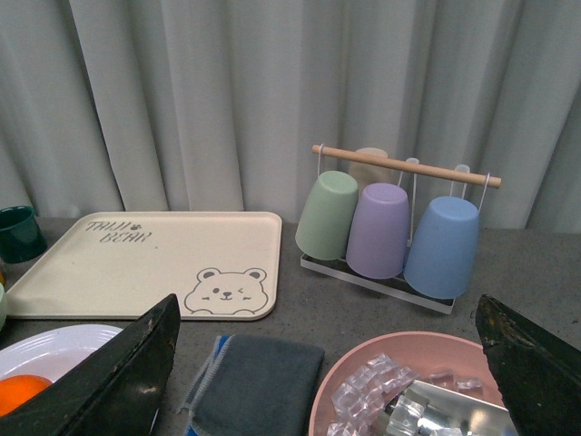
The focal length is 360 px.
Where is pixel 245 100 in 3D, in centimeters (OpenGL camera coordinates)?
(-7.5, 20.1, -59.5)

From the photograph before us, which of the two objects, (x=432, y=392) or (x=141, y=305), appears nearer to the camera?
(x=432, y=392)

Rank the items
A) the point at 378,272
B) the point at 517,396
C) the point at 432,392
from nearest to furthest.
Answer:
the point at 517,396, the point at 432,392, the point at 378,272

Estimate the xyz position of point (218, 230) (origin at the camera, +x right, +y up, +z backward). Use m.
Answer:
(-0.133, -0.014, -0.666)

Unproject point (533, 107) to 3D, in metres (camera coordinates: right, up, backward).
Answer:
(0.393, 0.186, -0.580)

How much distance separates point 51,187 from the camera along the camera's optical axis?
693 mm

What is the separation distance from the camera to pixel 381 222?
434mm

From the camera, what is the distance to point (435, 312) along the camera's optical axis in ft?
1.619

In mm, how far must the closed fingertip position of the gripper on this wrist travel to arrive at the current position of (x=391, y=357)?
268

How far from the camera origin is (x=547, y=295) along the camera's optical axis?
0.524m

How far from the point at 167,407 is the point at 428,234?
0.341 metres

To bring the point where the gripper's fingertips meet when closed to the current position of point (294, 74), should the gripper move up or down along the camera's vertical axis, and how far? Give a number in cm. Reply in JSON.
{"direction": "up", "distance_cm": 24.9}

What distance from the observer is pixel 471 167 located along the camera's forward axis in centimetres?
64.8

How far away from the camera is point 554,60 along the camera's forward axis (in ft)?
1.763

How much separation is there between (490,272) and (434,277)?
0.674 ft

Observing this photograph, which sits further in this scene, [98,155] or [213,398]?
[98,155]

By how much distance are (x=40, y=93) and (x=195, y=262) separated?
36.8 cm

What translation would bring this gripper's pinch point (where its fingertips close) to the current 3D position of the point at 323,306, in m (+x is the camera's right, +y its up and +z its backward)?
(0.038, -0.095, -0.403)

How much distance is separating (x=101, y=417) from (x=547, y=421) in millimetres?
90

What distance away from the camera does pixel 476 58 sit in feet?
1.770

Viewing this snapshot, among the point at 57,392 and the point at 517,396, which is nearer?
the point at 57,392

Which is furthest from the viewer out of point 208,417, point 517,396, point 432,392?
point 208,417

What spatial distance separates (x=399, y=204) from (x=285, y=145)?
0.262 metres

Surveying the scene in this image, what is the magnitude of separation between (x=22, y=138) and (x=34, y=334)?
0.376 metres

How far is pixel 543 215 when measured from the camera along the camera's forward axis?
682 millimetres

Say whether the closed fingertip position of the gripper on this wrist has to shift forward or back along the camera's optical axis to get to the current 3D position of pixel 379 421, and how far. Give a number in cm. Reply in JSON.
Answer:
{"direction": "forward", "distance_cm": 19.0}

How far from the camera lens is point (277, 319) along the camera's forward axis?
1.586ft
